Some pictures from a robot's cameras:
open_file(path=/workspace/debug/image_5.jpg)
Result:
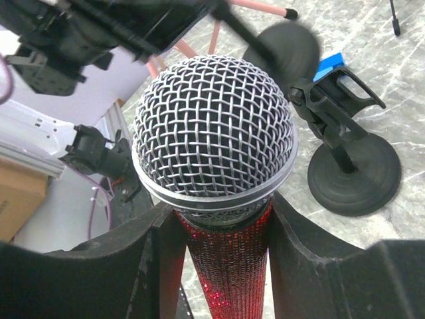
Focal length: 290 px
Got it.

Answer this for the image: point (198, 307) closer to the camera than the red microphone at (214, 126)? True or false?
false
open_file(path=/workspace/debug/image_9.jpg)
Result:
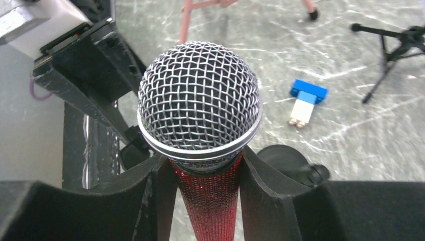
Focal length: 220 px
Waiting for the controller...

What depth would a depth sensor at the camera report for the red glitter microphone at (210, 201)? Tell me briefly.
Roughly 12 centimetres.
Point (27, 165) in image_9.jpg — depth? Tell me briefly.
45 centimetres or so.
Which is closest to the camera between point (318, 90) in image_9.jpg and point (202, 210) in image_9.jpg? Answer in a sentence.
The nearer one is point (202, 210) in image_9.jpg.
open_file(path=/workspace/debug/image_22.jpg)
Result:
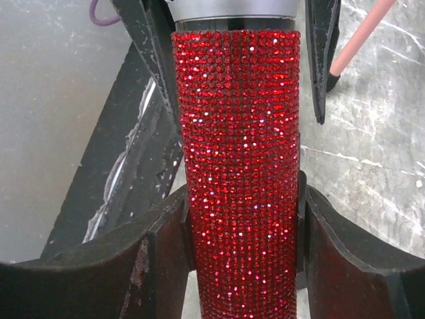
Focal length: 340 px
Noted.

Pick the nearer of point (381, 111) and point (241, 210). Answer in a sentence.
Point (241, 210) sits closer.
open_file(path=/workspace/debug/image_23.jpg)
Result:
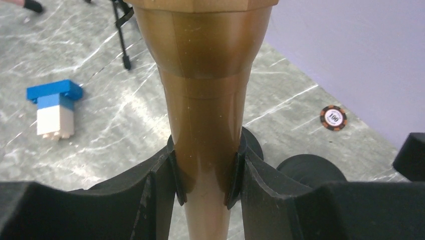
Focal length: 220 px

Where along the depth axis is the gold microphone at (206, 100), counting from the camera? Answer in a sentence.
The camera is 8 centimetres from the gold microphone at (206, 100).
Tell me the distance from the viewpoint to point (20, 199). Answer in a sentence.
The depth is 3 centimetres.
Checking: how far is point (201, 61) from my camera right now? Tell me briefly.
Close to 7 centimetres.
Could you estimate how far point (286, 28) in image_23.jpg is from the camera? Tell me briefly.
Maybe 33 centimetres.
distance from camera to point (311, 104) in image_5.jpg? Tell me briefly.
Roughly 21 centimetres.
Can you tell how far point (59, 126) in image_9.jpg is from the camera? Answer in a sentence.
Point (59, 126) in image_9.jpg sits about 47 centimetres away.
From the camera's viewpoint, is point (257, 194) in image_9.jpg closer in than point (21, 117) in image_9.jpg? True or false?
true
